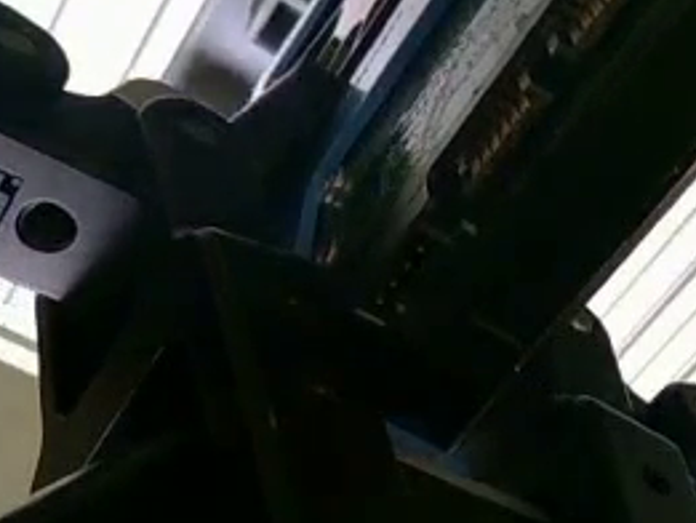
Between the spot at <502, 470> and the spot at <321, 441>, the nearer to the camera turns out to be the spot at <321, 441>.
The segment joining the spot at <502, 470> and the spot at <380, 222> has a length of 2.8 centimeters.
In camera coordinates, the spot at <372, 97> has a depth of 11.9 centimeters.
